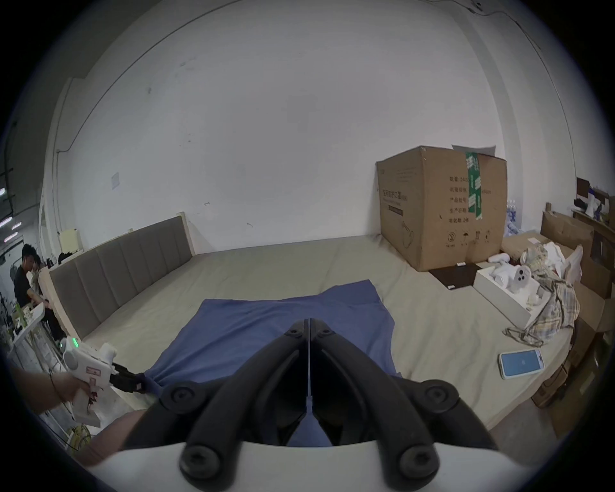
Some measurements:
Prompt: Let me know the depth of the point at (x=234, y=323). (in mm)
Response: 510 millimeters.

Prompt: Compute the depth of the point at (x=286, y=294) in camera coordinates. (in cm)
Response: 64.6 centimeters.

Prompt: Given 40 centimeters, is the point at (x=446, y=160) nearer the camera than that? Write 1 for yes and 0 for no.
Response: 0

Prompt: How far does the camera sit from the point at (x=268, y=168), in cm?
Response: 114.2 centimeters.

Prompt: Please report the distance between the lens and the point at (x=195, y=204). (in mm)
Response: 1254 millimeters.

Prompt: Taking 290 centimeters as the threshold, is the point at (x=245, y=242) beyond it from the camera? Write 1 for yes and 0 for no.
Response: 0

